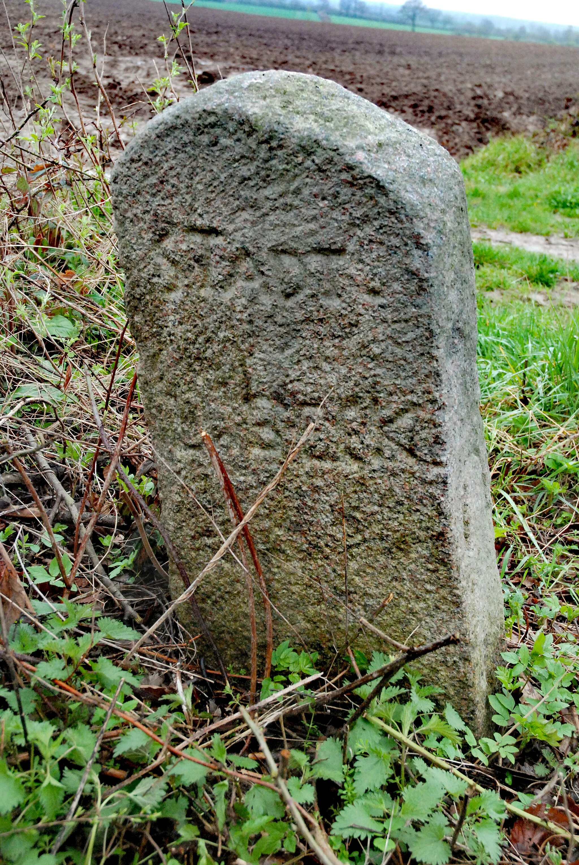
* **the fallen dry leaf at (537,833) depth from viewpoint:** 86.3 centimeters
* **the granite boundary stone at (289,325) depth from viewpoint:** 85.7 centimeters
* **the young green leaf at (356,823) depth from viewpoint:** 78.1 centimeters
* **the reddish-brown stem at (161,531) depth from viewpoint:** 96.8 centimeters
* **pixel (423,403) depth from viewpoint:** 83.4 centimeters
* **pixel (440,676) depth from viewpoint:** 91.6 centimeters
